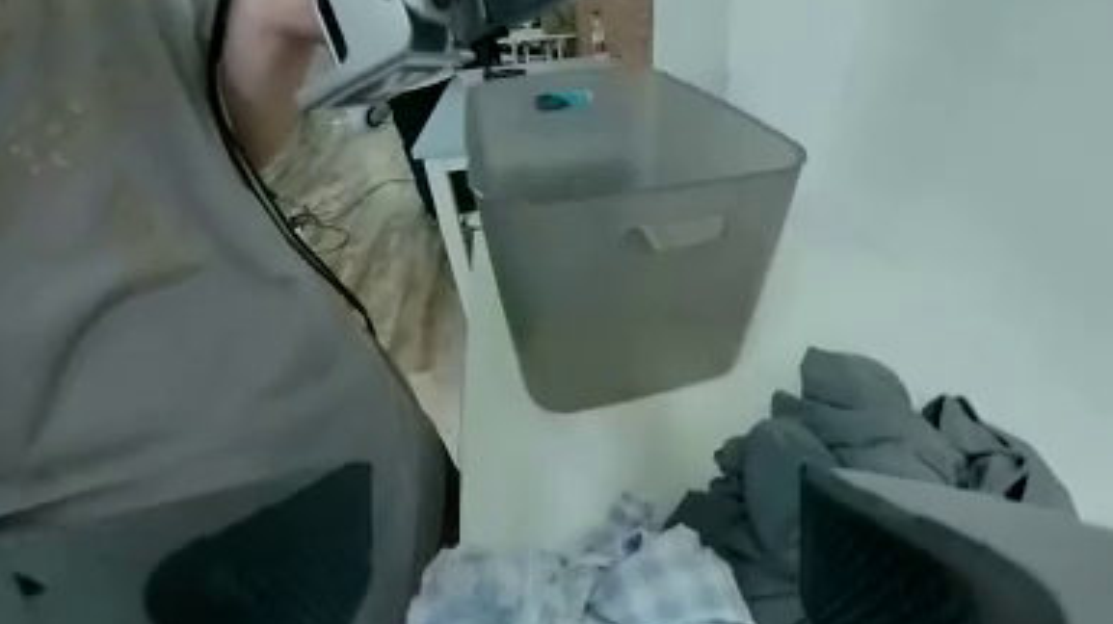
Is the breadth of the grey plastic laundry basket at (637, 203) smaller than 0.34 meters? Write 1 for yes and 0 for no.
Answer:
1
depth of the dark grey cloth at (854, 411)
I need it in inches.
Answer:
11.6
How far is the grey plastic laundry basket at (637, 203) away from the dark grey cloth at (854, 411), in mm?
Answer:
233
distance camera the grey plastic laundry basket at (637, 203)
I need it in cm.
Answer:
27.5
